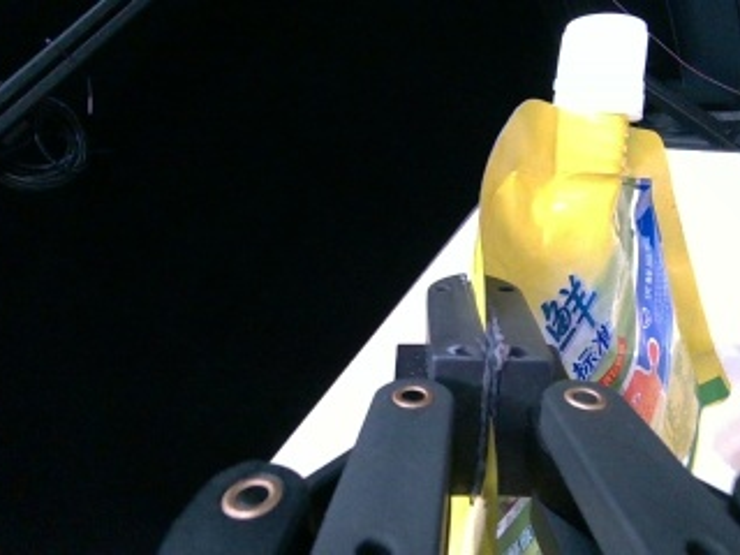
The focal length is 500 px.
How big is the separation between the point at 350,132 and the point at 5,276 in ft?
2.060

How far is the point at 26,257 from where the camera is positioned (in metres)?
0.832

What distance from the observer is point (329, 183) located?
3.383 ft

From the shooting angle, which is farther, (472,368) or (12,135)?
(12,135)

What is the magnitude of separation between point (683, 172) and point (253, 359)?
87.0cm

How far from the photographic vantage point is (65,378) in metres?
0.902

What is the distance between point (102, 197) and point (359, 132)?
47.8 centimetres

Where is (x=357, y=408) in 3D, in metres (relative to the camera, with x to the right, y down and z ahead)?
(-0.010, 0.116, 0.448)

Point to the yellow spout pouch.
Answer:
(588, 287)

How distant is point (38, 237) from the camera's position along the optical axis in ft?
2.730

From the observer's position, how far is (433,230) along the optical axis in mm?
1193

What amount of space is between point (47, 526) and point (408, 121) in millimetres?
1029

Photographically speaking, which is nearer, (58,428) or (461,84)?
(58,428)

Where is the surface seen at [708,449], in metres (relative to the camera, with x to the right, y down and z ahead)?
(0.186, 0.095, 0.258)

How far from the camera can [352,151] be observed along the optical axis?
3.403 ft

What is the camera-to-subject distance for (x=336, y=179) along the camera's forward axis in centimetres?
103.7

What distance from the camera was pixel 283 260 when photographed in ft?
3.375
